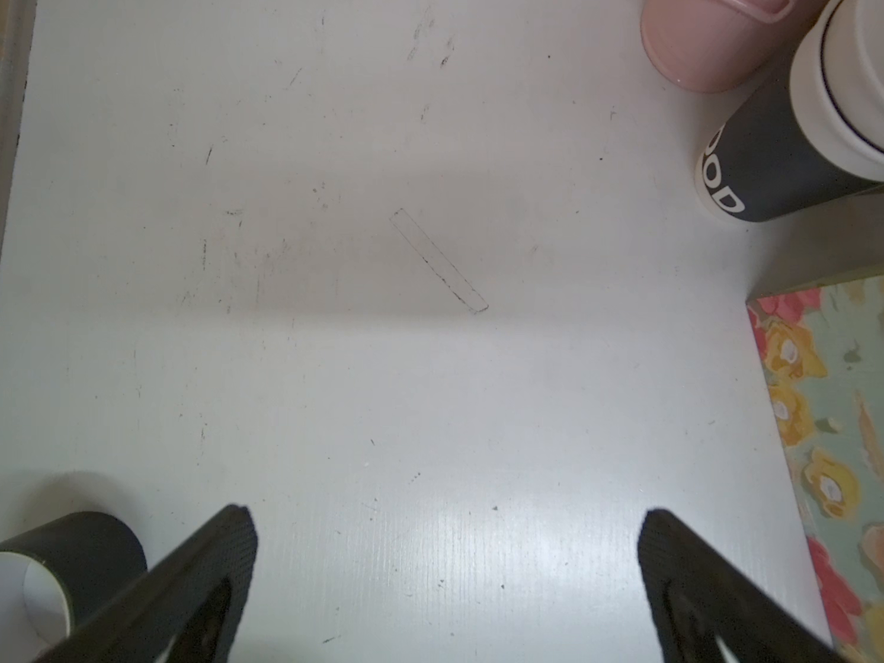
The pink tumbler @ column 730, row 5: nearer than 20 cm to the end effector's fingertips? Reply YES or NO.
NO.
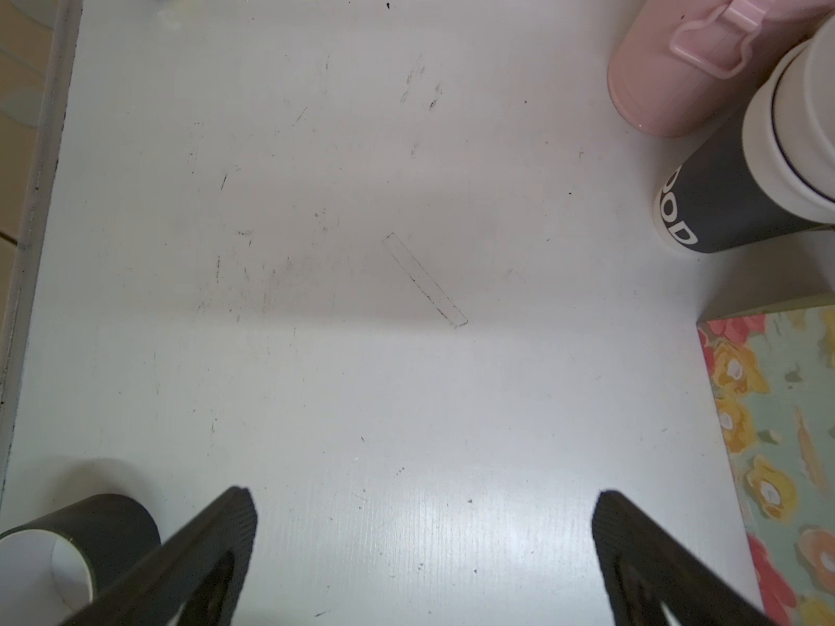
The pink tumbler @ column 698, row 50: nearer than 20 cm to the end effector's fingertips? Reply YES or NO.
NO.
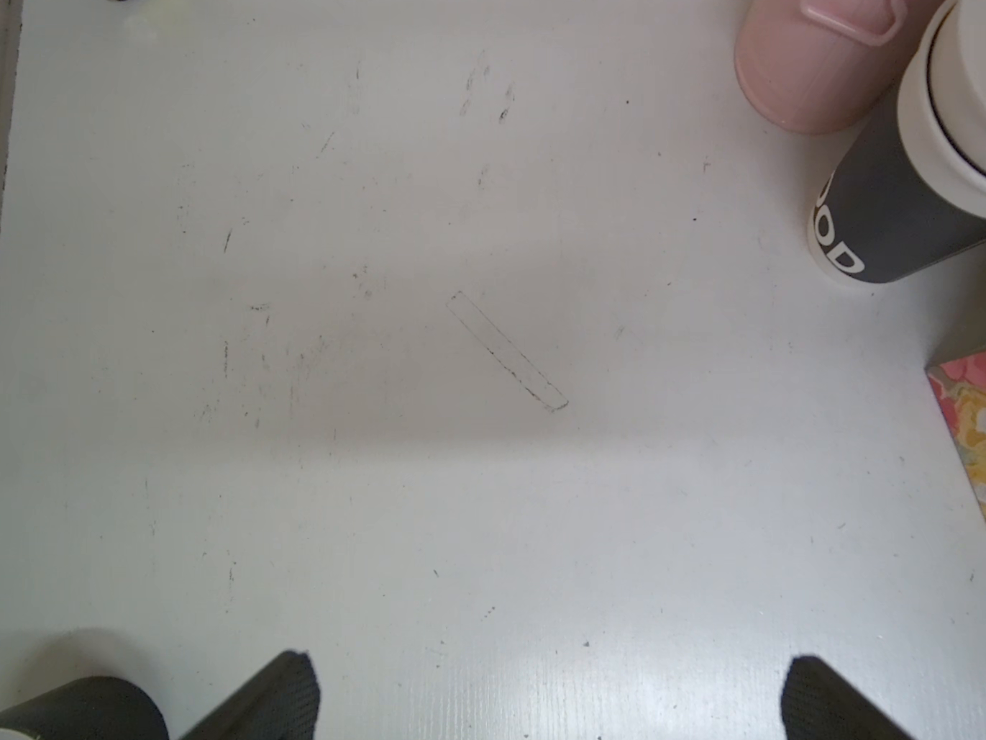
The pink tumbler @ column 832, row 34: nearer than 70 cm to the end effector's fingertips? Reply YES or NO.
YES.
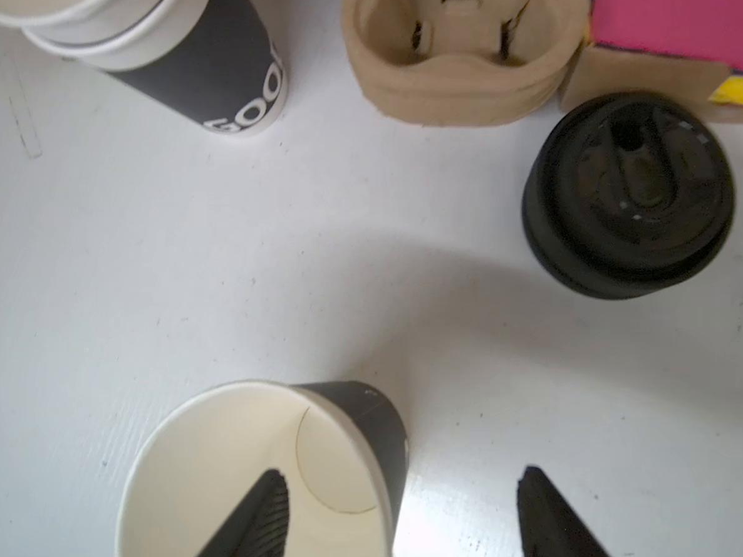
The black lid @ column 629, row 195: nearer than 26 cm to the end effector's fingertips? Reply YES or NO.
YES.
